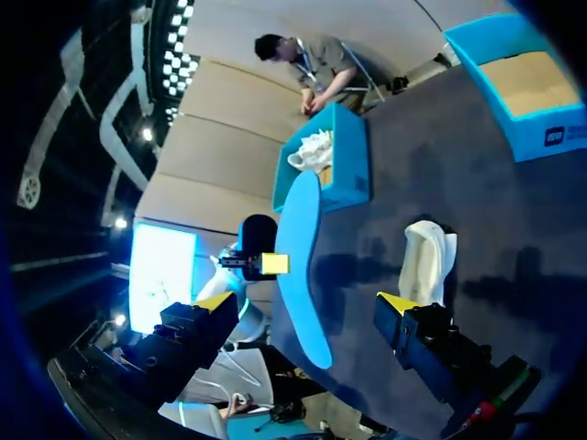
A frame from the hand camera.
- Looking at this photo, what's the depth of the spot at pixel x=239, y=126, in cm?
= 215.9
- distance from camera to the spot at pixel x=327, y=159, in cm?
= 65.1
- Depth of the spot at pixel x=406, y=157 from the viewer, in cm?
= 43.1
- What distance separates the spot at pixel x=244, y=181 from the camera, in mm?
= 2285
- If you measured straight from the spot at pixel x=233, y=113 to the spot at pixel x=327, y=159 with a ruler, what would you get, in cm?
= 211.7
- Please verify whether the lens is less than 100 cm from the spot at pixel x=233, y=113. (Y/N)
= N.
